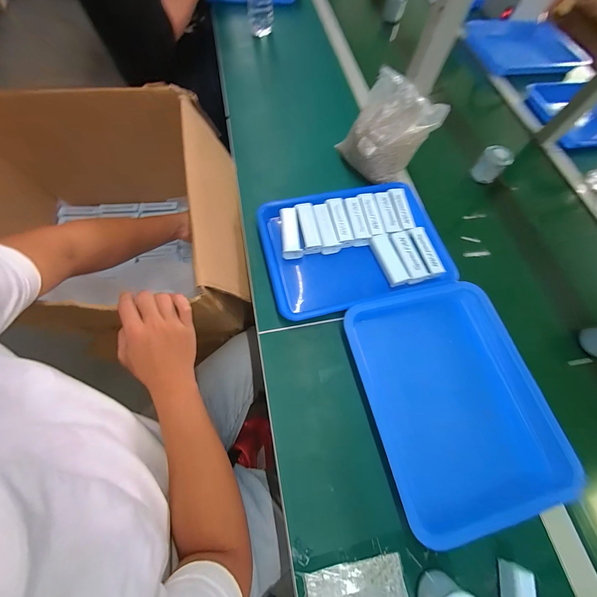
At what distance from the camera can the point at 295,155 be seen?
0.642m

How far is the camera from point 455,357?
43.9 centimetres

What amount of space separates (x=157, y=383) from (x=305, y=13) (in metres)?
1.107

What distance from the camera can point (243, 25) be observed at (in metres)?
0.841

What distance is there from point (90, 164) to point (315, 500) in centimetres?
74.2

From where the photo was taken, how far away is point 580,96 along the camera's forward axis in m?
0.611

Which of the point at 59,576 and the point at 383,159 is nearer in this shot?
the point at 59,576

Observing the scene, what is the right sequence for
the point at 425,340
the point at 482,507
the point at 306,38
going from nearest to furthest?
1. the point at 482,507
2. the point at 425,340
3. the point at 306,38

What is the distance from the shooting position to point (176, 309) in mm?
345

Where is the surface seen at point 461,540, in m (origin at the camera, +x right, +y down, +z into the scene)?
(0.200, 0.297, 0.325)

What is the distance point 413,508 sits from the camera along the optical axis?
0.351m

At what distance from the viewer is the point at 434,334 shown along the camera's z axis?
0.456m

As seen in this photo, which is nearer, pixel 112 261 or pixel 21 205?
pixel 112 261

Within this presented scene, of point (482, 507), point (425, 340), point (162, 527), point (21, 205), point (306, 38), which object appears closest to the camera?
point (162, 527)

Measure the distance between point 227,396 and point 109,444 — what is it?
324 millimetres

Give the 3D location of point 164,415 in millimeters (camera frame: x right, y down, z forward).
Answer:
(-172, 151, 341)

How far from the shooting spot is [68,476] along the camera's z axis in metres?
0.215

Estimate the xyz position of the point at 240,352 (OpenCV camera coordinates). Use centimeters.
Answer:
(-13.9, 12.9, 63.4)

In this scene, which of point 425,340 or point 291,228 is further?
point 291,228

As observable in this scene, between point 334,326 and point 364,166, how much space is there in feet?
1.147

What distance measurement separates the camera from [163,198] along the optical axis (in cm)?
71.0

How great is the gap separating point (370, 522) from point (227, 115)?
858 millimetres

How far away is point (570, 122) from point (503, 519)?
0.875 m
